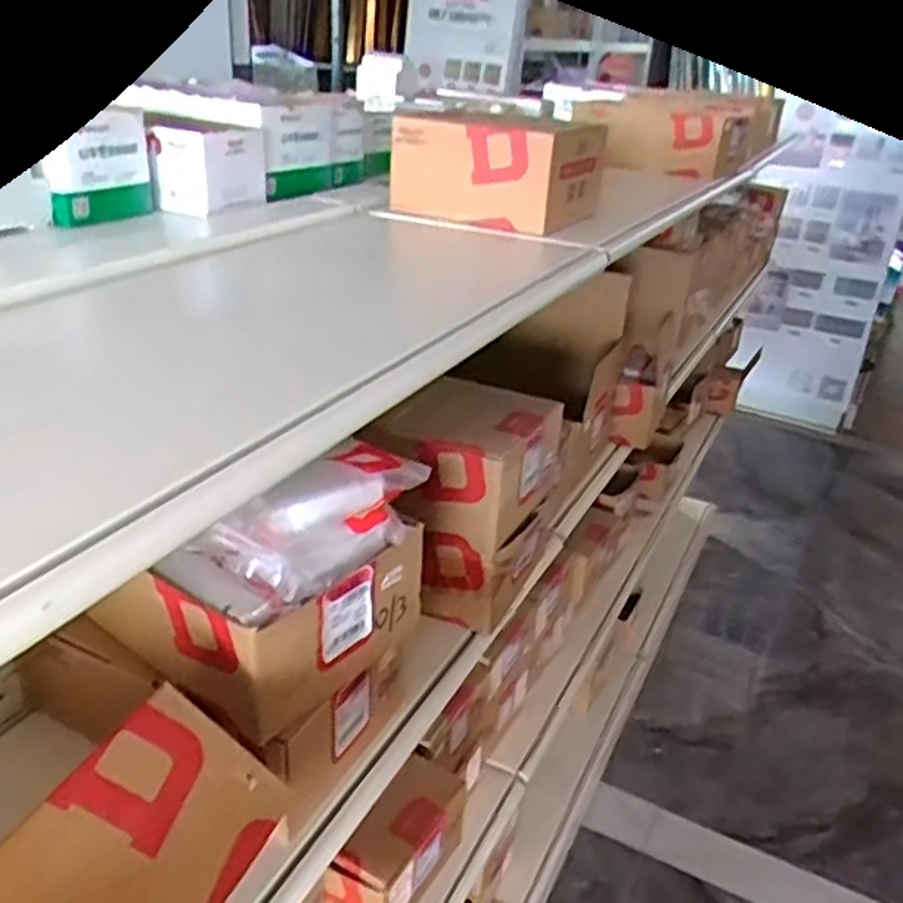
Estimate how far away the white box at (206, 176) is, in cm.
84.9
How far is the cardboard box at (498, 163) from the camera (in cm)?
89.8
